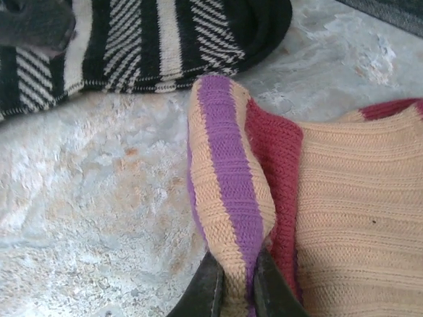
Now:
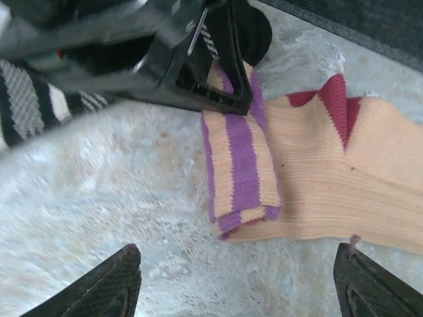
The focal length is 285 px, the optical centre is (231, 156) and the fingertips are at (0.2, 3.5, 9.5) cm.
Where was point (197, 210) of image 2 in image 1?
[164, 272]
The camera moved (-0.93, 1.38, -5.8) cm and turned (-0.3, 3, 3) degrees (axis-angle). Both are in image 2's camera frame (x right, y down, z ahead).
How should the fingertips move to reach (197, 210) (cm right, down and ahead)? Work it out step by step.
Same point in image 1: (164, 272)
Lens distortion: small
Without the rotation = (164, 272) rotated by (0.3, -3, -3) degrees = (154, 276)
Shift in y = 276 − 210 = 66 px
Pixels from centre = 276 − 156 = 120 px
Depth = (focal length × move down − pixels from centre × move ahead) ÷ shift = (285 × 1.38 − 120 × (-5.8)) ÷ 66 = (393.3 − (-696)) ÷ 66 = 1089.3 ÷ 66 = 16.5 cm
Right of the camera = (x − centre x) × depth ÷ focal length = (197 − 231) × 16.5 ÷ 285 = -2.0 cm
Down from the camera = (y − centre y) × depth ÷ focal length = (210 − 156) × 16.5 ÷ 285 = 3.1 cm
Offset = (right, down, depth) − fingertips = (-2.0, 3.1, 16.5) − (0.2, 3.5, 9.5) = (-2.2, -0.4, 7.0) cm
Between the fingers? no
